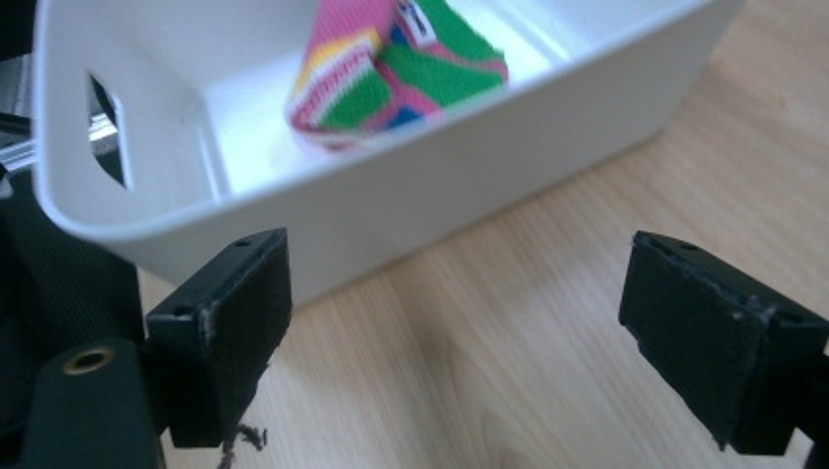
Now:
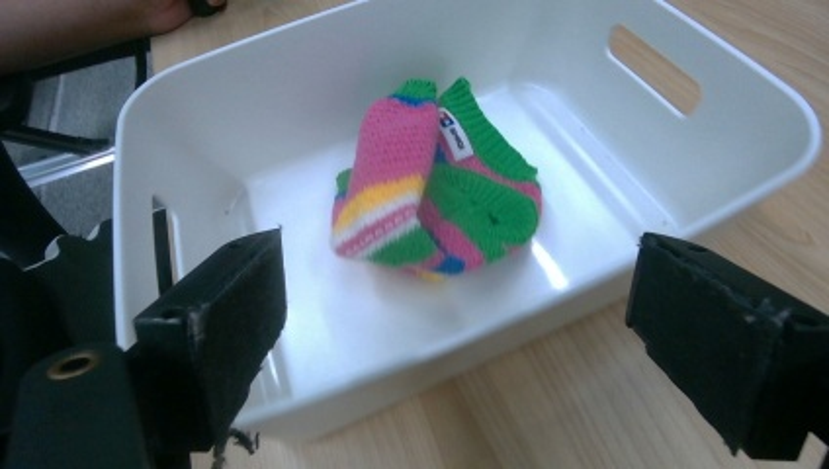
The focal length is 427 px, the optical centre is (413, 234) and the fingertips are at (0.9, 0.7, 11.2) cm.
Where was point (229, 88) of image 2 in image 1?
out of view
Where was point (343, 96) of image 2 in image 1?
out of view
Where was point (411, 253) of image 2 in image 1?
[366, 102]
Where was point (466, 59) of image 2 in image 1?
out of view
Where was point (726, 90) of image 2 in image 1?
out of view
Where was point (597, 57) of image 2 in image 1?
out of view
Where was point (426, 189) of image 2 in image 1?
[382, 48]
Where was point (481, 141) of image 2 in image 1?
[445, 26]
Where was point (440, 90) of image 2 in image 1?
out of view
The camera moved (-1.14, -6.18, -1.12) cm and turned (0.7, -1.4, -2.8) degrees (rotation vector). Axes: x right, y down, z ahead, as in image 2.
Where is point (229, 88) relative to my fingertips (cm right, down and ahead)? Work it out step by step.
Same point in image 1: out of view, so can't triangulate
Depth ≈ 24.4 cm
Right of the camera = (x − centre x) × depth ÷ focal length = (229 − 413) × 24.4 ÷ 427 = -10.5 cm
Down from the camera = (y − centre y) × depth ÷ focal length = (88 − 234) × 24.4 ÷ 427 = -8.3 cm
From the fingertips = (right, down, depth) − fingertips = (-10.5, -8.3, 24.4) − (0.9, 0.7, 11.2) = (-11.4, -9.0, 13.2) cm
Between the fingers? no
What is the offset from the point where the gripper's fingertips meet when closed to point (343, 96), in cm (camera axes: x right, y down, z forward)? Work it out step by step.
Same point in image 1: out of view, so can't triangulate
Depth ≈ 27.9 cm
Right of the camera = (x − centre x) × depth ÷ focal length = (343 − 413) × 27.9 ÷ 427 = -4.6 cm
Down from the camera = (y − centre y) × depth ÷ focal length = (96 − 234) × 27.9 ÷ 427 = -9.0 cm
From the fingertips = (right, down, depth) − fingertips = (-4.6, -9.0, 27.9) − (0.9, 0.7, 11.2) = (-5.5, -9.7, 16.7) cm
Between the fingers? no
